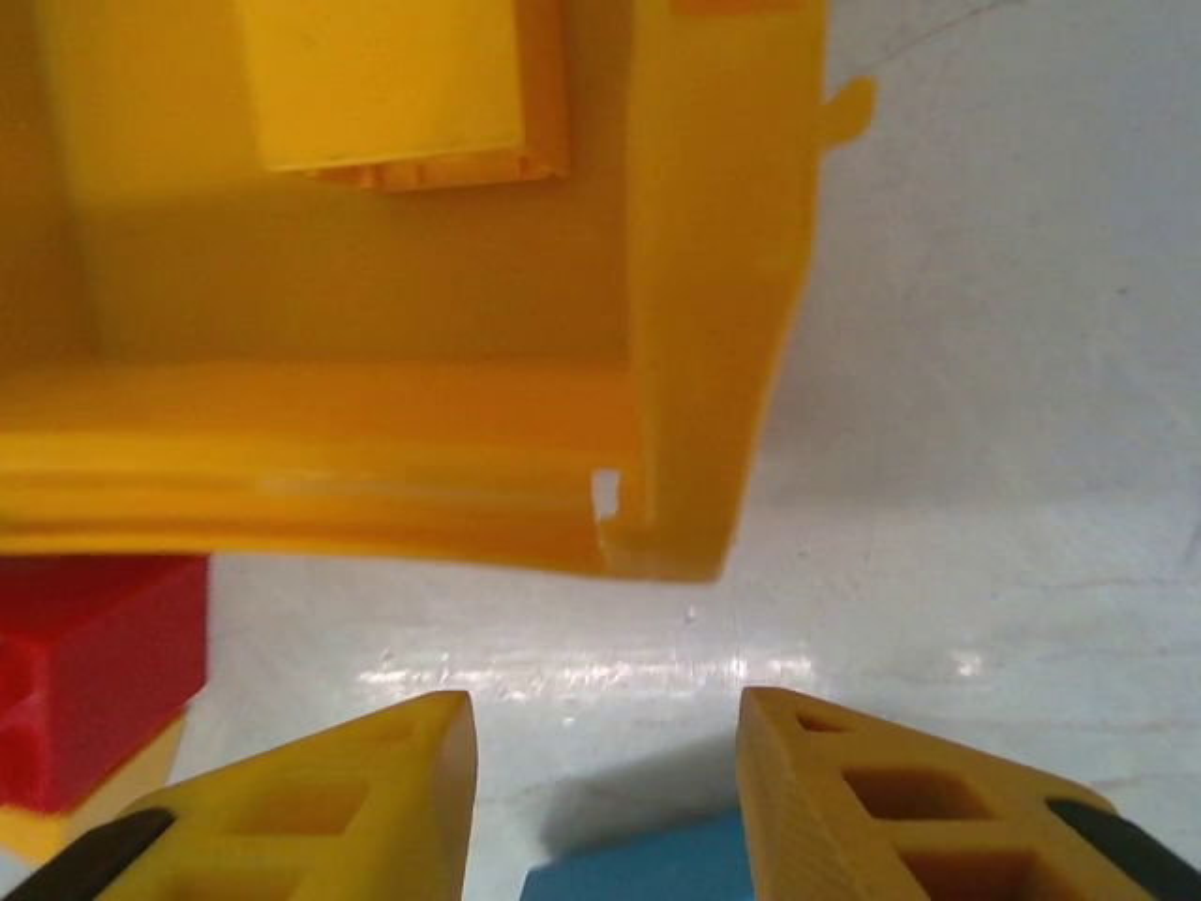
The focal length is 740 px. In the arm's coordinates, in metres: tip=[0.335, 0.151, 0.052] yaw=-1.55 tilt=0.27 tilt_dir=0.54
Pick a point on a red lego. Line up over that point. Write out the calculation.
Red lego: at (94, 676)
Where the gripper would land: (632, 602)
Error right in the picture ≈ -0.084 m
Error up in the picture ≈ -0.005 m
Picture right, in the arm's axes = (cos(yaw), sin(yaw)) = (cos(-1.55), sin(-1.55)) = (0.021, -1.000)
Picture up, in the arm's axes = (-sin(yaw), cos(yaw)) = (1.000, 0.021)
Move = error right × picture right + error up × picture up = -0.084 × (0.021, -1.000) + (-0.005) × (1.000, 0.021) = (-0.007, 0.084) m
Goal = tip + move = (0.335, 0.151) + (-0.007, 0.084) = (0.328, 0.235) m
Distance to move = √((-0.007)² + 0.084²) = 0.084 m
Already lined up (within 0.02 m)? 0.084 ≥ 0.02, so no
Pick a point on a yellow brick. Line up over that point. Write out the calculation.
Yellow brick: at (395, 85)
Where the gripper would land: (632, 602)
Error right in the picture ≈ -0.024 m
Error up in the picture ≈ 0.078 m
Picture right, in the arm's axes = (cos(yaw), sin(yaw)) = (cos(-1.55), sin(-1.55)) = (0.021, -1.000)
Picture up, in the arm's axes = (-sin(yaw), cos(yaw)) = (1.000, 0.021)
Move = error right × picture right + error up × picture up = -0.024 × (0.021, -1.000) + 0.078 × (1.000, 0.021) = (0.077, 0.026) m
Goal = tip + move = (0.335, 0.151) + (0.077, 0.026) = (0.412, 0.177) m
Distance to move = √(0.077² + 0.026²) = 0.081 m
Already lined up (within 0.02 m)? 0.081 ≥ 0.02, so no
